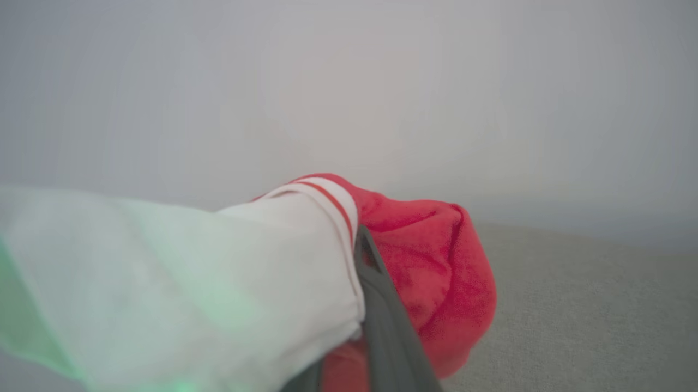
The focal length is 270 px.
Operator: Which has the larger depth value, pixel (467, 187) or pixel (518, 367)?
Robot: pixel (467, 187)
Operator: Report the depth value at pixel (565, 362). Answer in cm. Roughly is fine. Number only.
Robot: 29
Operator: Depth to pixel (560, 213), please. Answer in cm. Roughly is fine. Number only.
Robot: 53
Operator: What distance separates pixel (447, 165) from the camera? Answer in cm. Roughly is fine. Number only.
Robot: 53
